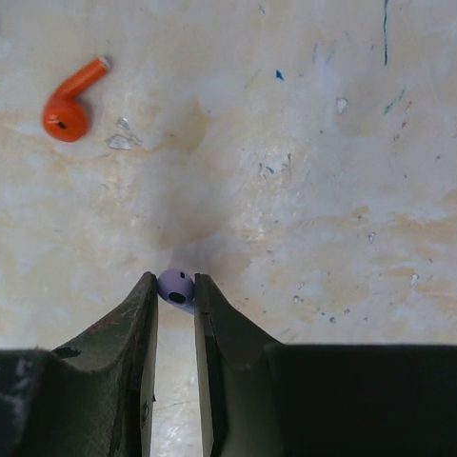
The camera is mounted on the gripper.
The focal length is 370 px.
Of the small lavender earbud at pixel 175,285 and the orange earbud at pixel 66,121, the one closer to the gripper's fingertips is the small lavender earbud.
